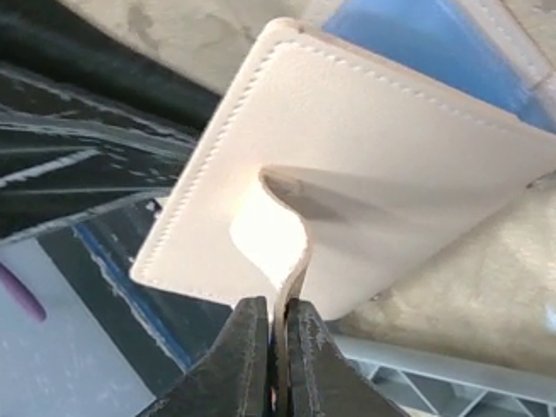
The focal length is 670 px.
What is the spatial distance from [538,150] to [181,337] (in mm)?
218

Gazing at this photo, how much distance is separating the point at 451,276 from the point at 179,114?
96mm

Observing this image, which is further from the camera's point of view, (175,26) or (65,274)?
(65,274)

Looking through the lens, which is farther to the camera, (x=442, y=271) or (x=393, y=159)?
(x=442, y=271)

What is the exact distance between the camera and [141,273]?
18.7cm

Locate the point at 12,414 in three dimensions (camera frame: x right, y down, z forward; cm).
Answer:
(-23.3, 18.1, 58.1)

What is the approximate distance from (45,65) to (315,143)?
0.06m

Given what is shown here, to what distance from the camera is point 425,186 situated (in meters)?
0.16

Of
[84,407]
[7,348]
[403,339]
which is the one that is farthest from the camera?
[7,348]

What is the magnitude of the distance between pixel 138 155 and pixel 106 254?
0.656 feet

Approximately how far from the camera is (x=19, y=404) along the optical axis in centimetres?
55.6

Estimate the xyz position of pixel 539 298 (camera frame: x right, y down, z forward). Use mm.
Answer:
(72, 25, 182)

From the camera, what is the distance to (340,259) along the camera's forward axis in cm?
18.4

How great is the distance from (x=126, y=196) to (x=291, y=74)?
0.211ft

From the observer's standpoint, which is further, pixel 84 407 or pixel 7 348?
pixel 7 348

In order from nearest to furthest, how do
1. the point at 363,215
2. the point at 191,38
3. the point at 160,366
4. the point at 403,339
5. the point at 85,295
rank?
the point at 363,215 → the point at 403,339 → the point at 191,38 → the point at 160,366 → the point at 85,295

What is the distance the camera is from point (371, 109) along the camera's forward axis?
14.0 centimetres

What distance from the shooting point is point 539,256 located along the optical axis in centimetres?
17.7

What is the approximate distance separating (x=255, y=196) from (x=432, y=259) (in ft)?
0.23

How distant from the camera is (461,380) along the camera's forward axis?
0.18 metres

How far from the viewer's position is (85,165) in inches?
6.56

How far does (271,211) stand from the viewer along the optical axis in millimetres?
157

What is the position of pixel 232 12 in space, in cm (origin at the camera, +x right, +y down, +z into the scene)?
(-1.5, -6.5, 22.6)
